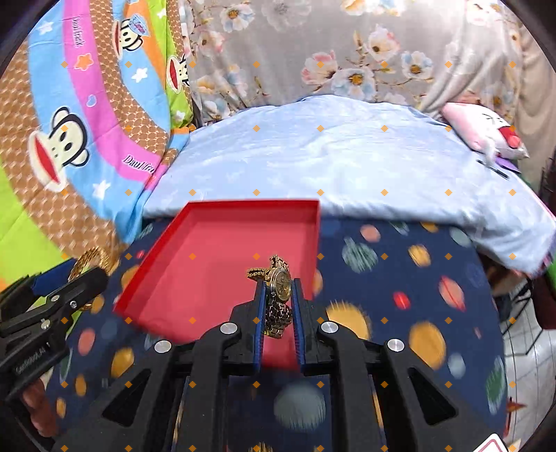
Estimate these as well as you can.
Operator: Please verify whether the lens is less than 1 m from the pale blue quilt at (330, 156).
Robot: yes
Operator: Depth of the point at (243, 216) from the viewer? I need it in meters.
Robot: 0.371 m
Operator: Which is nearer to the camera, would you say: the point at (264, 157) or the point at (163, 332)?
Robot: the point at (163, 332)
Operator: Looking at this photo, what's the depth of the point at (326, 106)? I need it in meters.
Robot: 0.834 m
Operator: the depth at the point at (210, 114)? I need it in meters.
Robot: 0.991 m
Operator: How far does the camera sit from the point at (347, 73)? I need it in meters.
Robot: 0.748 m
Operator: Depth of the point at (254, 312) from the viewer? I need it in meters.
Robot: 0.093 m
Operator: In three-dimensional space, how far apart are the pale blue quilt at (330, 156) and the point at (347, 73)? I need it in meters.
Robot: 0.648 m
